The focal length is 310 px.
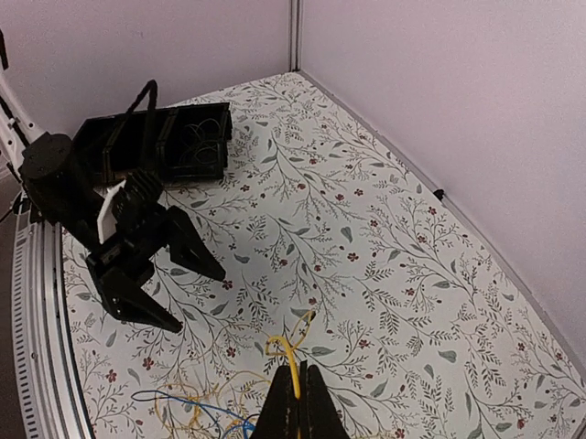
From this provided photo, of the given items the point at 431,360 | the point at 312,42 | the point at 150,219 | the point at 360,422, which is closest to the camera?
the point at 150,219

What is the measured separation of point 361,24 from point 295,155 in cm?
34.2

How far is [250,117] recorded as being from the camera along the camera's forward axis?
2.370 ft

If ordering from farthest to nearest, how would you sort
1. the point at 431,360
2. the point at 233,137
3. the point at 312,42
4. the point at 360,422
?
the point at 312,42 → the point at 233,137 → the point at 431,360 → the point at 360,422

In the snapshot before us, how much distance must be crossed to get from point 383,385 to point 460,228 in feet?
1.06

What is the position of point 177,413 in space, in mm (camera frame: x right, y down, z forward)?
(-153, 257, 333)

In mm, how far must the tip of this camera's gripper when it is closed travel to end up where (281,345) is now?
324

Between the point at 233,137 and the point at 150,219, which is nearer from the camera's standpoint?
the point at 150,219

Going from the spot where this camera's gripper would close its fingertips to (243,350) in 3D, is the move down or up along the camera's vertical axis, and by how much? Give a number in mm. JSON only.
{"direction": "down", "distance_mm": 129}

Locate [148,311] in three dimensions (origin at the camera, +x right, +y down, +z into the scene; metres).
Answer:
(-0.127, 0.082, 0.243)

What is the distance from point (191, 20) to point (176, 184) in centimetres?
46.0

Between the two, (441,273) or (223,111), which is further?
(223,111)

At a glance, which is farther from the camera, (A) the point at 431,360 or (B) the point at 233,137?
(B) the point at 233,137

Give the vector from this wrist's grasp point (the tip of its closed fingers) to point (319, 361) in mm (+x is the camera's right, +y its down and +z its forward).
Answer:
(32, 141, 294)

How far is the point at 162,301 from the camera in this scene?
17.04 inches

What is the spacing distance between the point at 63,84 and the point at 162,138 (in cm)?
39.8

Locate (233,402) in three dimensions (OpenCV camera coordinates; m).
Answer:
(-0.078, 0.239, 0.349)

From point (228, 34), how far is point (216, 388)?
0.84m

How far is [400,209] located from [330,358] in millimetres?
299

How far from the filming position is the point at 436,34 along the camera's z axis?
44.8 centimetres

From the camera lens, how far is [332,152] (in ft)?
2.12

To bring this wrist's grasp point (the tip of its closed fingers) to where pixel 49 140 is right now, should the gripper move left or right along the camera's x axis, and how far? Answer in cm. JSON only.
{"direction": "left", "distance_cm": 24.3}

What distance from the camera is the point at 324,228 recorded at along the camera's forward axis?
0.52m

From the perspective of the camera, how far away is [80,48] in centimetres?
56.7

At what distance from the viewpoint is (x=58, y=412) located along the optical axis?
0.998 ft

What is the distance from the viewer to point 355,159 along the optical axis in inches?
24.94

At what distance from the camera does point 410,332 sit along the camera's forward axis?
41.1 cm
